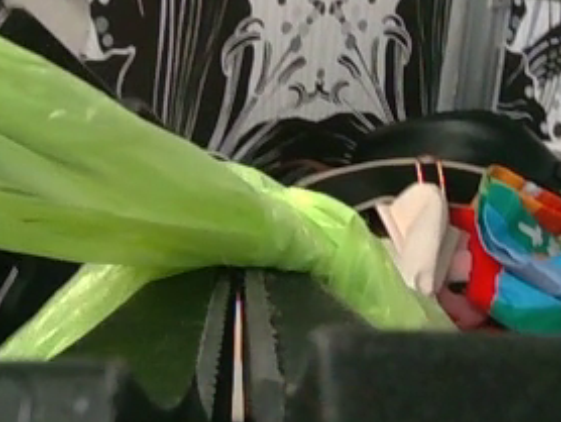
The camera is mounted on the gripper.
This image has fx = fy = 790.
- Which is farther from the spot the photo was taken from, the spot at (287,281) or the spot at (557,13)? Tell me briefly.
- The spot at (557,13) is the farther one.
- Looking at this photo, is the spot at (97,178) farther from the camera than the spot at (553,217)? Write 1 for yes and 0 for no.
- 0
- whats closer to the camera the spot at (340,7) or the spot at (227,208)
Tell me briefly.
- It's the spot at (227,208).
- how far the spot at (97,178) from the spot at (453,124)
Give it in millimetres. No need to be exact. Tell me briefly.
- Around 653mm, point to point.
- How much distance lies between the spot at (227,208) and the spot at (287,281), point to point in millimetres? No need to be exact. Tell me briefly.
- Roughly 14mm in a straight line.
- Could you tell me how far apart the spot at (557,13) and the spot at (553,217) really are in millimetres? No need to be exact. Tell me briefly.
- approx 215mm
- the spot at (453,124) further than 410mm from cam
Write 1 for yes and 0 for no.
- 1
